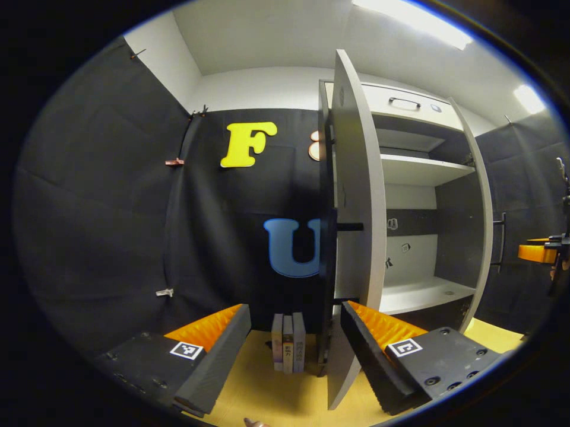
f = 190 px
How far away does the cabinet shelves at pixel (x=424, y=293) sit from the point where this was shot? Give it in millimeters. Looks like 446 millimeters.
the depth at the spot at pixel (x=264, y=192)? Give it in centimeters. Roughly 88.4 centimeters from the viewpoint.
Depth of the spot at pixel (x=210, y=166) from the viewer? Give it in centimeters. Maybe 86.5 centimeters.
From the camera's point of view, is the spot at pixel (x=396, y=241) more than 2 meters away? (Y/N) N.
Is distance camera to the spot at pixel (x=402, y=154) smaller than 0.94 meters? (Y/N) Y.
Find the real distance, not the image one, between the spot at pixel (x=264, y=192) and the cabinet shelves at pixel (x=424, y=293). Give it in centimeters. Close to 81.6 centimeters.
